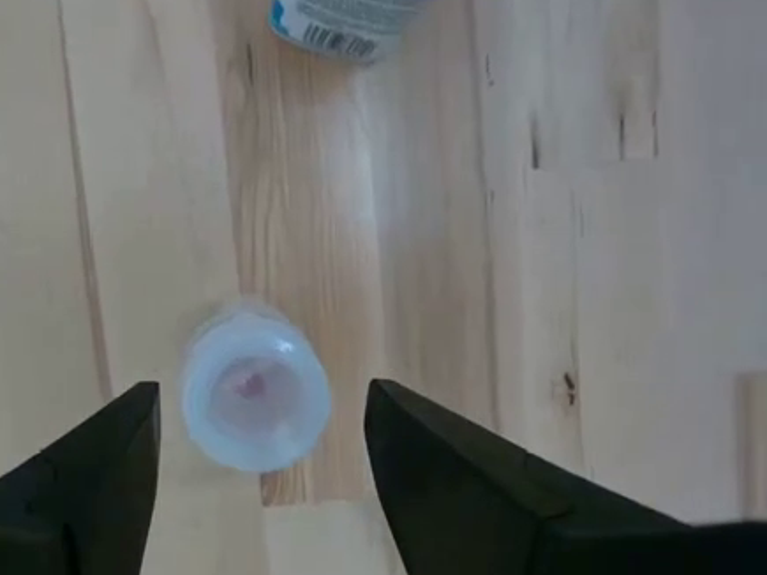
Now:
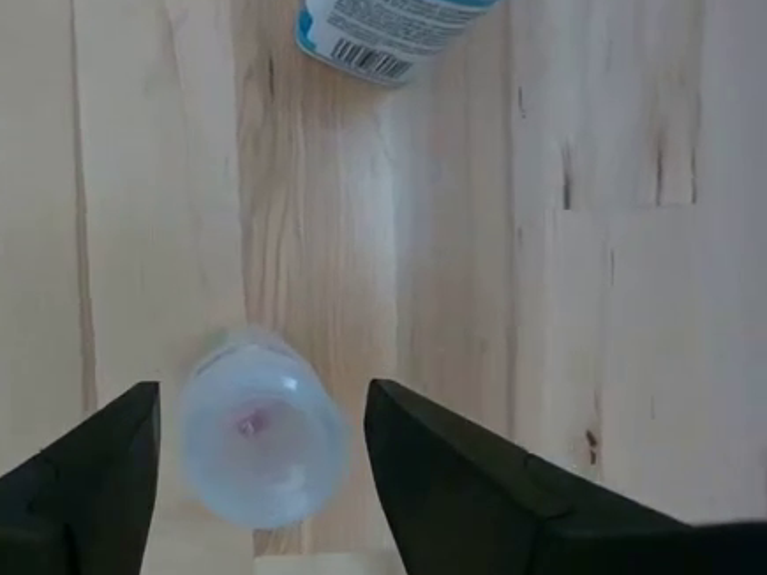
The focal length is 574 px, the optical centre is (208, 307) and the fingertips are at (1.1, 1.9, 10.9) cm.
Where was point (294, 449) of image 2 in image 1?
[290, 404]
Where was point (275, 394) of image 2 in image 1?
[270, 356]
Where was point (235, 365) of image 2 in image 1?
[232, 332]
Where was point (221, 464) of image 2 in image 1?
[220, 419]
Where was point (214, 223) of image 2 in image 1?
[205, 203]
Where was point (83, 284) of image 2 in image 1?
[89, 270]
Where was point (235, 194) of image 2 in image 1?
[223, 176]
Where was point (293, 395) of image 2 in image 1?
[286, 357]
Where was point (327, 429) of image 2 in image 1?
[317, 385]
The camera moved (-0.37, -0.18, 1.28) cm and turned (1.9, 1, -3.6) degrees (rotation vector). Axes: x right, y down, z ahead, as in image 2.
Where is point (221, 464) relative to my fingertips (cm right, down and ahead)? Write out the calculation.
Match in image 1: (220, 419)
Lens distortion: small
With the camera's turn undone = (220, 419) rotated by (-1.9, -1, 3.6) degrees = (202, 439)
Disparity in y = 439 - 464 = -25 px
Pixels from centre = 439 - 307 = 132 px
Depth = (focal length * move down - pixels from centre * move ahead) / disparity = (574 * (-0.18) - 132 * 1.28) / (-25) = (-103.32 - 168.96) / (-25) = -272.28 / (-25) = 10.9 cm
Right of the camera = (x - centre x) * depth / focal length = (221 - 208) * 10.9 / 574 = 0.2 cm
Down from the camera = (y - centre y) * depth / focal length = (464 - 307) * 10.9 / 574 = 3.0 cm
Offset = (right, down, depth) - fingertips = (0.2, 3.0, 10.9) - (1.1, 1.9, 10.9) = (-0.9, 1.1, 0.0) cm
Between the fingers? maybe
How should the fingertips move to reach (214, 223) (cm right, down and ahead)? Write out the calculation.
Match in image 1: (205, 203)
Lens distortion: small
With the camera's turn undone = (205, 203) rotated by (-1.9, -1, 3.6) degrees = (201, 222)
Disparity in x = 201 - 214 = -13 px
Pixels from centre = 201 - 208 = -7 px
Depth = (focal length * move right - pixels from centre * move ahead) / disparity = (574 * (-0.37) - (-7) * 1.28) / (-13) = (-212.38 - (-8.96)) / (-13) = -203.42 / (-13) = 15.6 cm
Right of the camera = (x - centre x) * depth / focal length = (214 - 208) * 15.6 / 574 = 0.2 cm
Down from the camera = (y - centre y) * depth / focal length = (223 - 307) * 15.6 / 574 = -2.3 cm
Offset = (right, down, depth) - fingertips = (0.2, -2.3, 15.6) - (1.1, 1.9, 10.9) = (-0.9, -4.2, 4.7) cm
Between the fingers? no
